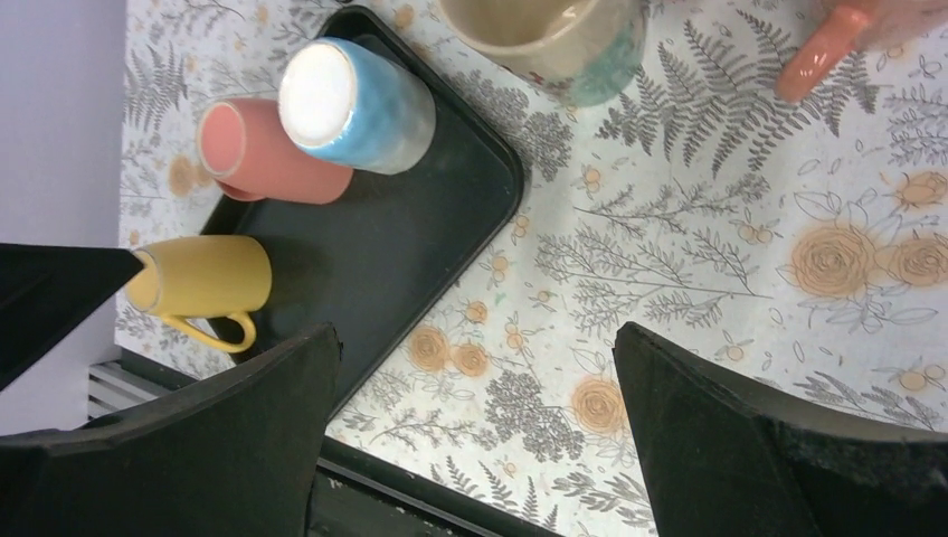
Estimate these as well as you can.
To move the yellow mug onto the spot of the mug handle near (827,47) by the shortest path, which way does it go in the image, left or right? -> Right.
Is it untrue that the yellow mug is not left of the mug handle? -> Yes.
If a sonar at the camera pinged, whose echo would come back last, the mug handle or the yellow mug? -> The yellow mug.
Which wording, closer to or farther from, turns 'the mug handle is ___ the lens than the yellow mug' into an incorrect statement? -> Farther from.
